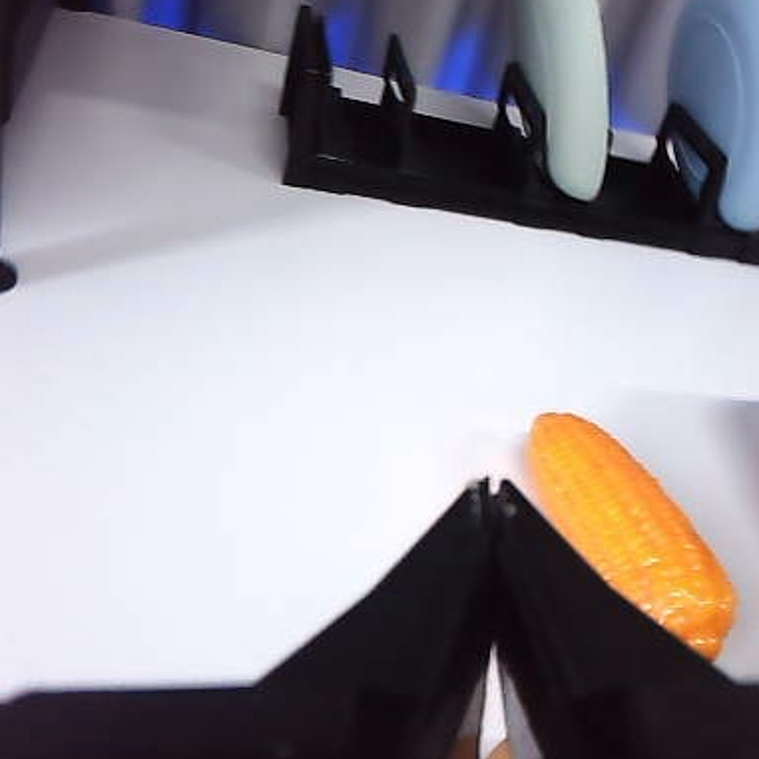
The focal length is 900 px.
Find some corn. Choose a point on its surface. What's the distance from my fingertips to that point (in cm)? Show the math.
Where the fingertips would meet: at (490, 510), depth ≈ 13.3 cm
Corn: at (606, 505), depth ≈ 37.3 cm
Forward = object depth − fingertip depth = 37.3 − 13.3 = 24.0 cm
Right of the fingertips ≈ 4.8 cm
Down from the fingertips ≈ 4.6 cm
Distance = √(forward² + right² + down²) = √(24.0² + 4.8² + 4.6²) = 24.9 cm
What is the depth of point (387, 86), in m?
0.654
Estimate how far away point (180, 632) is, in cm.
32.0
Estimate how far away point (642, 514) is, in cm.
36.6
